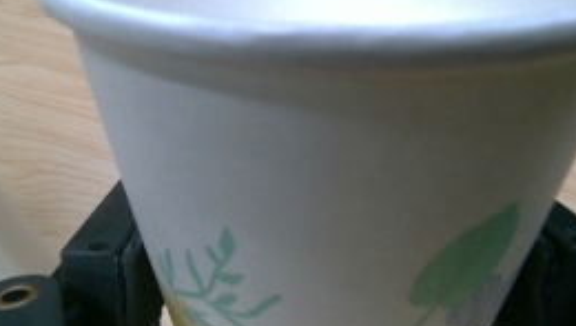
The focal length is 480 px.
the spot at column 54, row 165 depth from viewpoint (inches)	10.3
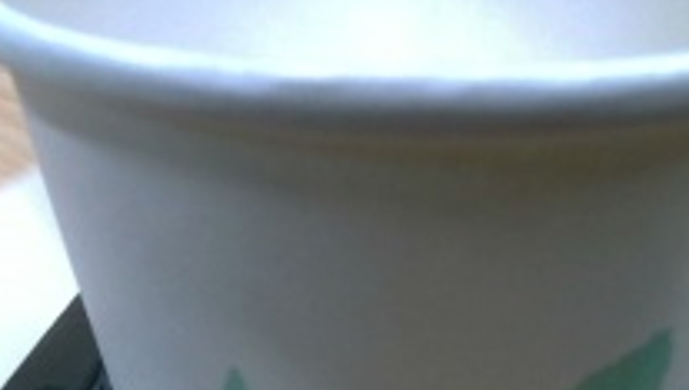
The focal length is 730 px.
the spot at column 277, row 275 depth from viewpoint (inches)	1.7
